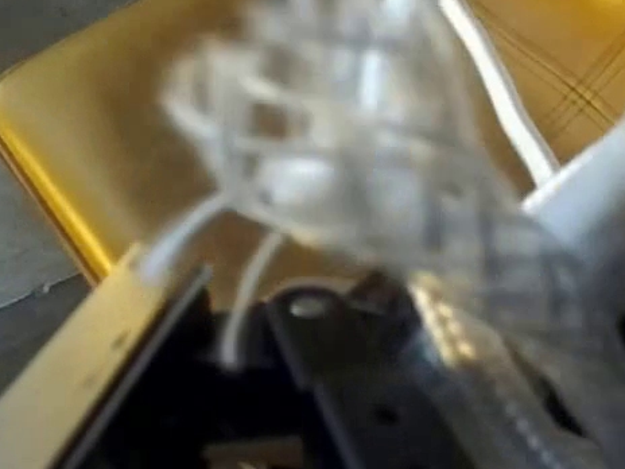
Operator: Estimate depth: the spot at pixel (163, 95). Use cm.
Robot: ~46.9cm
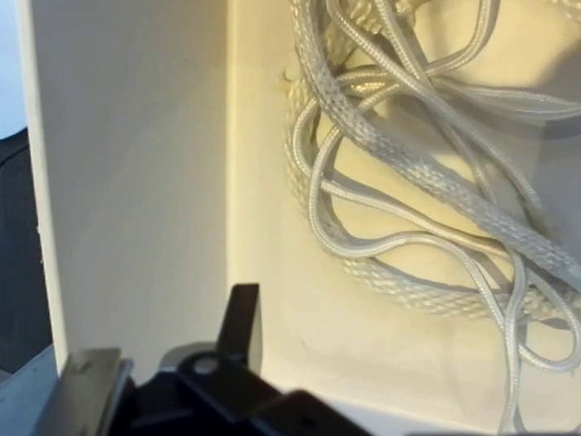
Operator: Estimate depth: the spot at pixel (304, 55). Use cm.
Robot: ~33.3cm
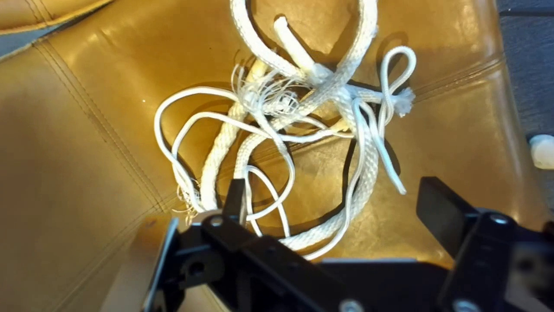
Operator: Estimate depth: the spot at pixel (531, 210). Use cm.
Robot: ~35.0cm
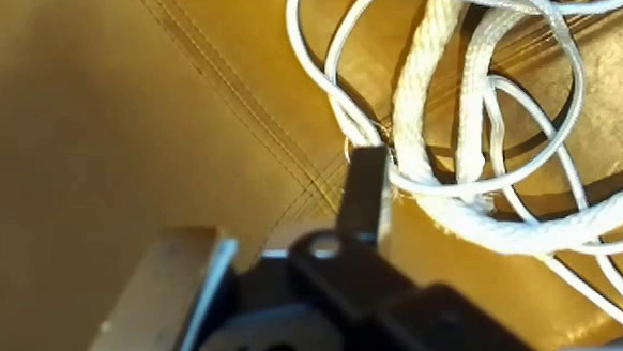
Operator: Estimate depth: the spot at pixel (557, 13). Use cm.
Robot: ~39.3cm
